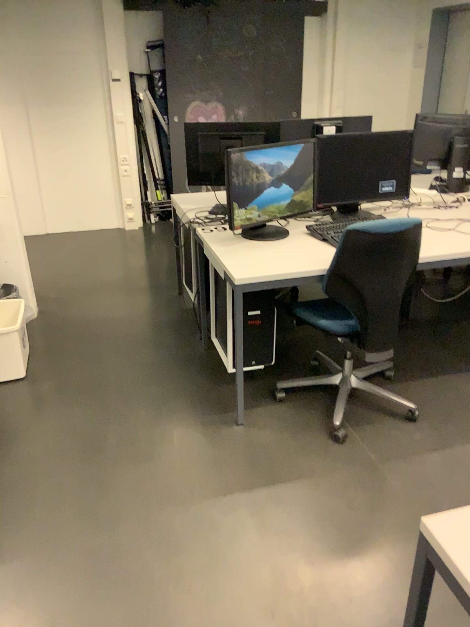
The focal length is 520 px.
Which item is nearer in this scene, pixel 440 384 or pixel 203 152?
pixel 440 384

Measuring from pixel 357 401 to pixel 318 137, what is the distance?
137 centimetres

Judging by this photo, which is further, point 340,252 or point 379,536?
point 340,252

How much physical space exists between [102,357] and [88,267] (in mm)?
1609

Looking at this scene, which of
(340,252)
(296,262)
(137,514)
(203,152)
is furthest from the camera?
(203,152)

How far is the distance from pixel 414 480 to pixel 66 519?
134 cm

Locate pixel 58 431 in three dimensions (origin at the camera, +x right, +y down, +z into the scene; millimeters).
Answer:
(-799, 567, 2375)

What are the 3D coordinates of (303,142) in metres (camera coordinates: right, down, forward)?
(0.36, -0.86, 2.71)

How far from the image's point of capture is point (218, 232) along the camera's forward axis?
8.89ft

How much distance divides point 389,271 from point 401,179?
3.15ft

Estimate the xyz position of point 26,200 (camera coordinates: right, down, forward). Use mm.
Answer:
(-1648, -842, 4145)

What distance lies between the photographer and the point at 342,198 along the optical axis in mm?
2789

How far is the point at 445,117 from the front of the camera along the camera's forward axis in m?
3.43

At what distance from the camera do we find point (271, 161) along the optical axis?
2537 mm

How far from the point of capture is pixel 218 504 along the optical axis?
1965 millimetres

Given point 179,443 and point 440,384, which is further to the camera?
point 440,384

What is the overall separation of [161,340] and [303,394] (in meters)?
0.98

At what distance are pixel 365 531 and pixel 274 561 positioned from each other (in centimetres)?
35

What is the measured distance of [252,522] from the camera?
1.89m

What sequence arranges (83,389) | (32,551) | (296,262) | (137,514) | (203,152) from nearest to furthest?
1. (32,551)
2. (137,514)
3. (296,262)
4. (83,389)
5. (203,152)

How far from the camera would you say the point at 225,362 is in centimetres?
272

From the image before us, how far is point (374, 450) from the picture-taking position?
7.33 feet

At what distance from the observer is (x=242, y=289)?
2.12 metres
